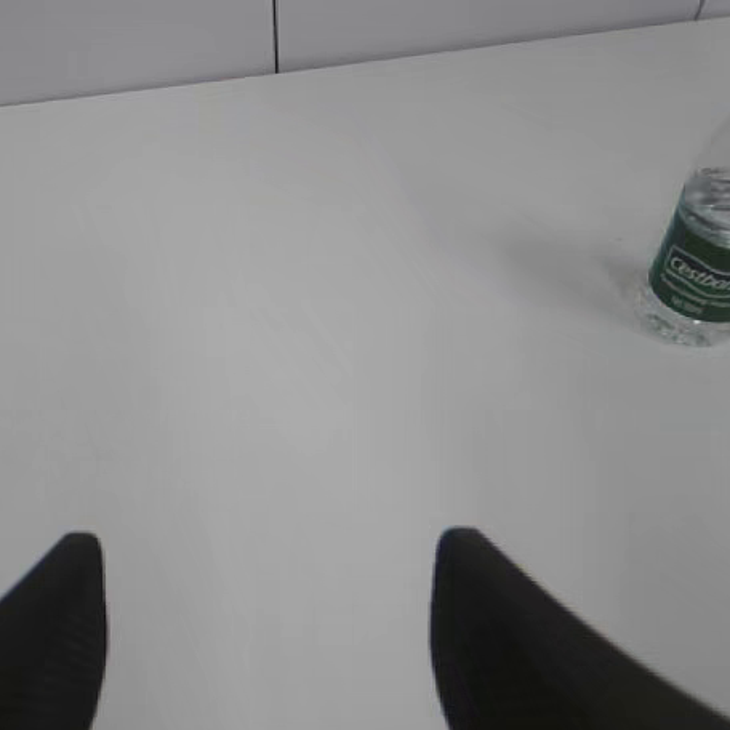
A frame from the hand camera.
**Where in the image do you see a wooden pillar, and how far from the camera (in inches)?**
I can't find the wooden pillar in this picture.

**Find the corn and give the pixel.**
I don't see the corn anywhere in the frame.

